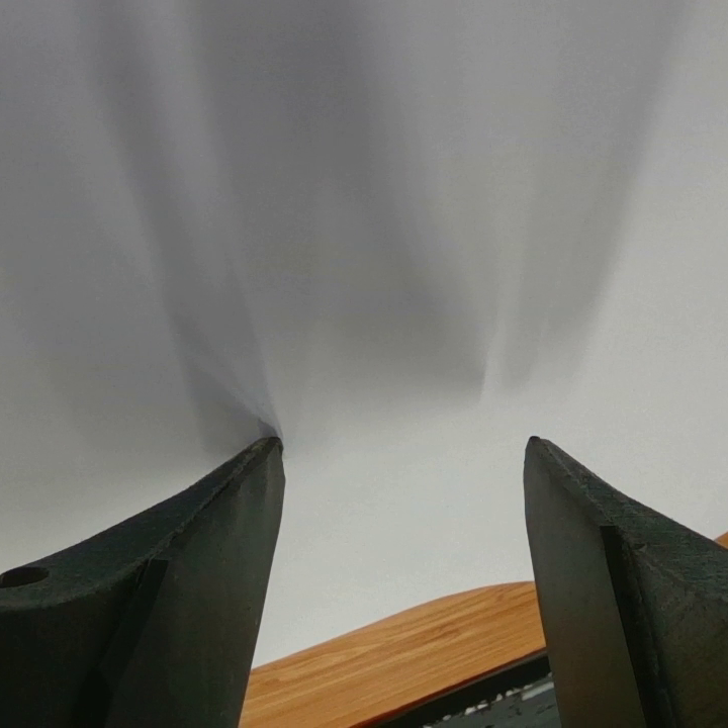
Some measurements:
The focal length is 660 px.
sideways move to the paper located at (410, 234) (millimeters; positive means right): 2
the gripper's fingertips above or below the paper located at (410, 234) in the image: below
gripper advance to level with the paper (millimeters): 18
